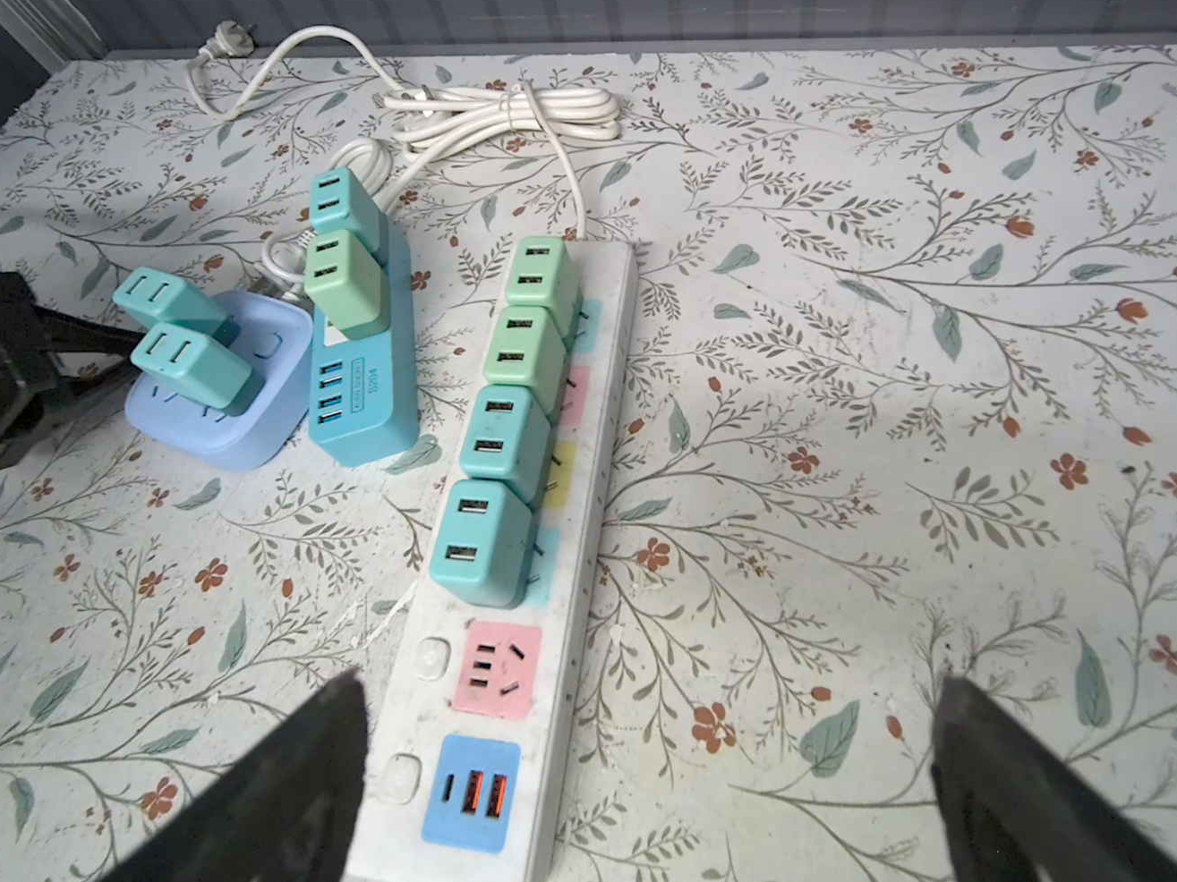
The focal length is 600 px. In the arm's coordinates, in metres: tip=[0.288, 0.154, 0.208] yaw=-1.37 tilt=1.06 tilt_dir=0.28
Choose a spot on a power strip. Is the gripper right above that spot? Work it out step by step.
Power strip: at (418, 718)
Where the gripper would land: (705, 762)
Error right in the picture ~ -0.119 m
Error up in the picture ~ 0.015 m
Picture right, in the arm's axes = (cos(yaw), sin(yaw)) = (cos(-1.37), sin(-1.37)) = (0.199, -0.980)
Picture up, in the arm's axes = (-sin(yaw), cos(yaw)) = (0.980, 0.199)
Move = error right * picture right + error up * picture up = -0.119 * (0.199, -0.980) + 0.015 * (0.980, 0.199) = (-0.009, 0.120) m
Target = tip + move = (0.288, 0.154) + (-0.009, 0.120) = (0.279, 0.274) m
Length of the move = sqrt((-0.009)**2 + 0.120**2) = 0.120 m
Lined up (within 0.02 m)? 0.120 >= 0.02, so no
